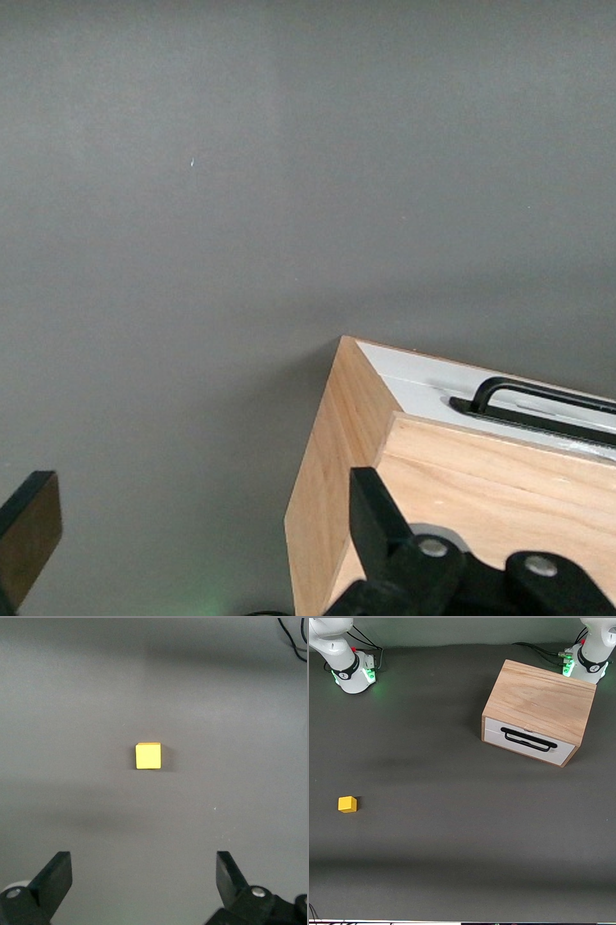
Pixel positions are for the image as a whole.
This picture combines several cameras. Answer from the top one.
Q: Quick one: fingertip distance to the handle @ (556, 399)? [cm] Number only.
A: 38.2
